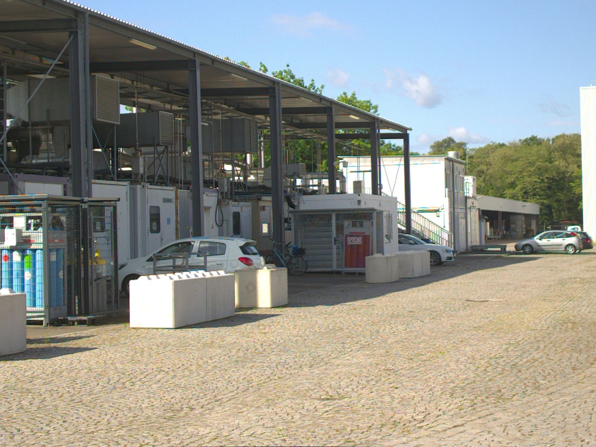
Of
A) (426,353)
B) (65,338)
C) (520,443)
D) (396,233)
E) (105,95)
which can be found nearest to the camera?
(520,443)

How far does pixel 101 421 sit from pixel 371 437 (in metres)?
2.54

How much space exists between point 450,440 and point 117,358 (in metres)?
7.49

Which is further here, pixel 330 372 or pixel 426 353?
pixel 426 353

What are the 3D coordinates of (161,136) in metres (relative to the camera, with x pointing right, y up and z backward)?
(-4.31, 2.71, -40.17)

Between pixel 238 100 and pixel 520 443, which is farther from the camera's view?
pixel 238 100

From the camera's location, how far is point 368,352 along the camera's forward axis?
17753mm

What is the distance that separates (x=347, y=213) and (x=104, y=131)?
11.9 m

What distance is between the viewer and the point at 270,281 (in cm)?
2683

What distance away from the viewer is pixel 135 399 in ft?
41.5

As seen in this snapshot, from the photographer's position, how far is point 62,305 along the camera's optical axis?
2241 centimetres

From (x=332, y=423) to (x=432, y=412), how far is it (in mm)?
1070

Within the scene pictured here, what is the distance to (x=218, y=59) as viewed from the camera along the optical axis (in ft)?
126

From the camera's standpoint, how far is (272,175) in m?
56.1

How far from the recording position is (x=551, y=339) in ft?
62.5

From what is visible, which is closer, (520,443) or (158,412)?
(520,443)

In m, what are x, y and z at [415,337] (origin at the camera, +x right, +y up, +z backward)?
(1.84, -1.78, -20.09)

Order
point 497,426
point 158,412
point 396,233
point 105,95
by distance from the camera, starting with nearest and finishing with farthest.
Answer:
point 497,426, point 158,412, point 105,95, point 396,233

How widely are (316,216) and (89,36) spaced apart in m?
17.7

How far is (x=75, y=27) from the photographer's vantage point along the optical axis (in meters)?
30.2

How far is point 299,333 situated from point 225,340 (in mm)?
1826

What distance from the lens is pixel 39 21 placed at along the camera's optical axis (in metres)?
30.3

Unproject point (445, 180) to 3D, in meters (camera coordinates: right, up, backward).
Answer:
(8.59, 2.50, -74.51)
